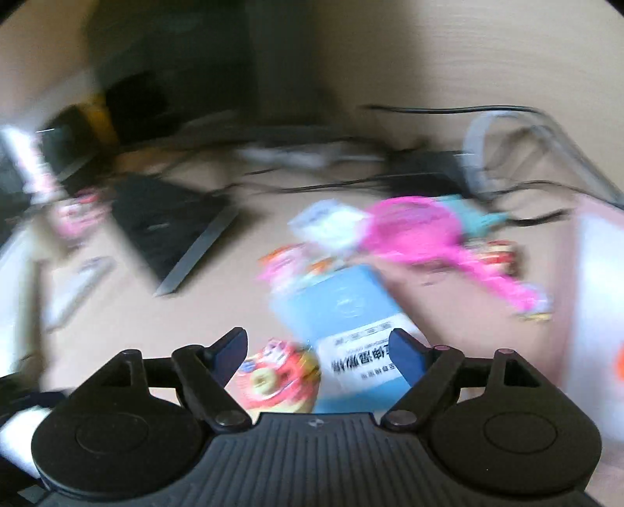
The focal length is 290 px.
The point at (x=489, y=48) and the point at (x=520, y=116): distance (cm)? Approximately 7.5 cm.
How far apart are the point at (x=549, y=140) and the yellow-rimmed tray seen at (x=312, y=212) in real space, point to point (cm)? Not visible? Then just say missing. missing
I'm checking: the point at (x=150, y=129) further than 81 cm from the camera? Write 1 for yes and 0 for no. 0
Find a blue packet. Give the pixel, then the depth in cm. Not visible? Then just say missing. (x=343, y=312), 19.1 cm
